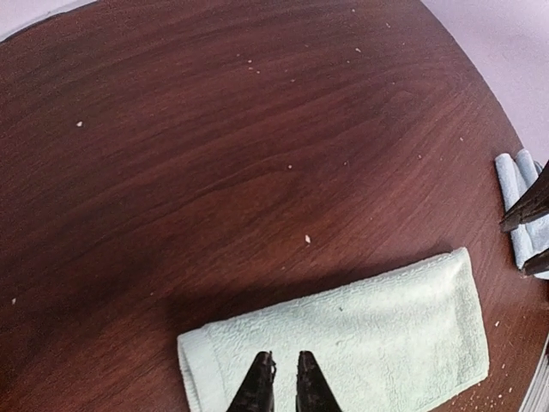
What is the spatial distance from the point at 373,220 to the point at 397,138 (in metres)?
0.096

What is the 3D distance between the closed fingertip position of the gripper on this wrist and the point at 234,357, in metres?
0.055

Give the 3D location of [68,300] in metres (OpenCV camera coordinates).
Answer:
(-0.125, 0.051, 0.132)

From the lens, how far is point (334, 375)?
16.3cm

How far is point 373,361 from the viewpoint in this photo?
176 mm

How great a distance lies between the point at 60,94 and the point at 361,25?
33.4 cm

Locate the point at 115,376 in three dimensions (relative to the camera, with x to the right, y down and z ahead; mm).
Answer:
(-97, 94, 131)

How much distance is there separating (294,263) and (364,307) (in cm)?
5.6

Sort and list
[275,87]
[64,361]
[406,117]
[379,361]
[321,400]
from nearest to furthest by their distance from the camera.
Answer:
[321,400] → [64,361] → [379,361] → [275,87] → [406,117]

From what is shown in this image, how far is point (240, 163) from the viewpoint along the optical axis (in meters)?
0.194

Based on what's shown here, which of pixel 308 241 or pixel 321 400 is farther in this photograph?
pixel 308 241

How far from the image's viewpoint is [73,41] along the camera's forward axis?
0.545 feet

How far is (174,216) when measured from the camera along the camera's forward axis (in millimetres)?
169

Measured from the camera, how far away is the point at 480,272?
26.6 cm

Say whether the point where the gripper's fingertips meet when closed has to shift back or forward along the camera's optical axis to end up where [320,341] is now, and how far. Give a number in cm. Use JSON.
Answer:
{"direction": "forward", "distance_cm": 6.9}

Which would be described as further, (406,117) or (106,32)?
(406,117)

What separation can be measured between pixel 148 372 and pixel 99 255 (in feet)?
0.246

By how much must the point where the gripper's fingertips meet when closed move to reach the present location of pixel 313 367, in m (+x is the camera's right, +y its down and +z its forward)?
(0.008, -0.007, -0.015)

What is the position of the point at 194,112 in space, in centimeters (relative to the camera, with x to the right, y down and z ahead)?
(-6.2, -7.3, 19.0)

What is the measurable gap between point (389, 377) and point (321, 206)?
13.8 centimetres

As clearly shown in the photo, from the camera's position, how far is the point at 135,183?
0.540 ft

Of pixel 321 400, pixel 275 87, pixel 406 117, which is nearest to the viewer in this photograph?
pixel 321 400

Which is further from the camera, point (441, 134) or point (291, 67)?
point (441, 134)

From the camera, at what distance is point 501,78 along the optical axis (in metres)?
0.423

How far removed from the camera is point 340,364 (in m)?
0.166

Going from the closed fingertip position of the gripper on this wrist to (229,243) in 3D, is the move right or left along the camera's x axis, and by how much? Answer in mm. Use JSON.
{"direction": "left", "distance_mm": 34}

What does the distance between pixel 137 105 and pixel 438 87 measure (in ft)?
1.190
